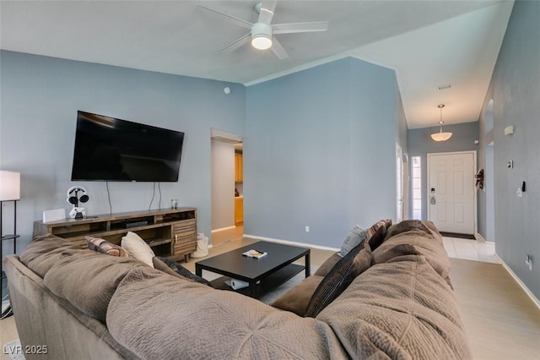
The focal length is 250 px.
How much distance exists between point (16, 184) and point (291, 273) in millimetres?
2785

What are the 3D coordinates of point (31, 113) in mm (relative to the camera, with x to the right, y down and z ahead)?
(-2711, -753, 2846)

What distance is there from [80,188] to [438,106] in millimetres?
6963

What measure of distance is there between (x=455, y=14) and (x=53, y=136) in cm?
509

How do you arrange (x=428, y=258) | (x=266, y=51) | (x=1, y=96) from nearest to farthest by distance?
(x=428, y=258)
(x=1, y=96)
(x=266, y=51)

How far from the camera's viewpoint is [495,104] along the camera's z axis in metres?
4.07

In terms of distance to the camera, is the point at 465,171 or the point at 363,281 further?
the point at 465,171

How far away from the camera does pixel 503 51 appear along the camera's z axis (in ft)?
11.7

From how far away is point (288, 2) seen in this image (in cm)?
269

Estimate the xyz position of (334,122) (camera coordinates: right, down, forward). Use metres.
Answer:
(1.16, -1.02, 4.49)

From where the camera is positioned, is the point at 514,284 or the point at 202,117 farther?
the point at 202,117

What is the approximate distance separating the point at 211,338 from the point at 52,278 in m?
0.86

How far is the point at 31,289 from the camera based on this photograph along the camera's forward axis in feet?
3.68

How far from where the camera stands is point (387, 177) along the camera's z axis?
4402 millimetres

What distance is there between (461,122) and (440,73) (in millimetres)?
2980

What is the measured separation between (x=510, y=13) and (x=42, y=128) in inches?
229

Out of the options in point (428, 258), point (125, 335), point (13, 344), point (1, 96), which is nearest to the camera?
point (125, 335)

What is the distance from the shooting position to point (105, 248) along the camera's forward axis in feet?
4.54

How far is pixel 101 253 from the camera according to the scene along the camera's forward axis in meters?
1.27

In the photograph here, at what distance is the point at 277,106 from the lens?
5148mm

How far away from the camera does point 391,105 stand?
4453mm

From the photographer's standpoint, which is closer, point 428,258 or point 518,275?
point 428,258

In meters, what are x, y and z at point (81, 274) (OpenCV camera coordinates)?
(-0.69, 0.35, 0.92)
